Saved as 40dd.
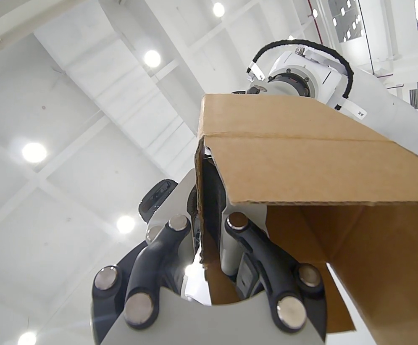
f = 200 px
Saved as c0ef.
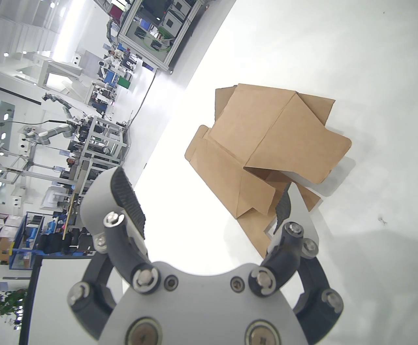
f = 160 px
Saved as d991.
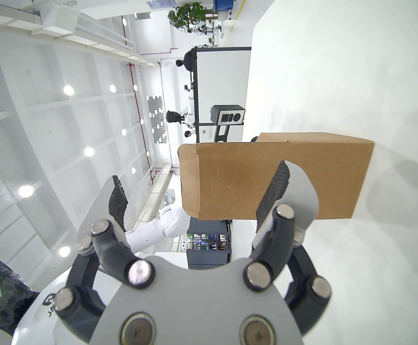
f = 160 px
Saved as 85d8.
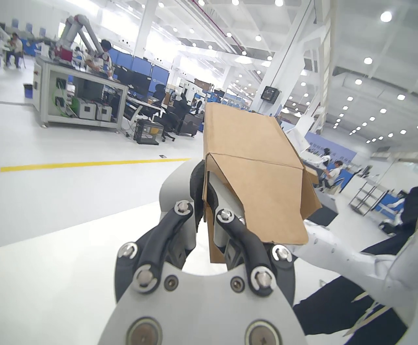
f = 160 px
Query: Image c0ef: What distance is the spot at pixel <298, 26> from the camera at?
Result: about 0.21 metres
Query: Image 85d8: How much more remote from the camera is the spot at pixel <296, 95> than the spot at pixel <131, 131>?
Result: about 3.57 metres
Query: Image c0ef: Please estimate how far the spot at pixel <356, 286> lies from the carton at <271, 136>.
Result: about 0.14 metres
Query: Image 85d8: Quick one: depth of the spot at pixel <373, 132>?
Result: about 5.94 metres
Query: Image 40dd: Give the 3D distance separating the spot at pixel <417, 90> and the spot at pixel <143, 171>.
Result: about 8.82 metres
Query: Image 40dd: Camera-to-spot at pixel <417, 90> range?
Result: about 5.86 metres
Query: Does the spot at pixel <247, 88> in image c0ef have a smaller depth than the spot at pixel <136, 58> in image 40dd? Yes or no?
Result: yes
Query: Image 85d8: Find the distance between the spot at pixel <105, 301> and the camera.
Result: about 0.37 metres
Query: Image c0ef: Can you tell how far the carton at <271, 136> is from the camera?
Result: about 0.13 metres
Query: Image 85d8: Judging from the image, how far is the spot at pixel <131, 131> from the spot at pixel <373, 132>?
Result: about 9.01 metres
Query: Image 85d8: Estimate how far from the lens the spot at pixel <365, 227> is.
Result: about 3.86 metres
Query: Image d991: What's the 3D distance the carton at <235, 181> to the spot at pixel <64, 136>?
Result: about 4.32 metres
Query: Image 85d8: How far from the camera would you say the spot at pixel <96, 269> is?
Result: about 0.42 metres
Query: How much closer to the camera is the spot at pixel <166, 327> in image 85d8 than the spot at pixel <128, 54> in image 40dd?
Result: 3.36 metres
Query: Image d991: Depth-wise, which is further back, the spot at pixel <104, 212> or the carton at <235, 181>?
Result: the carton at <235, 181>
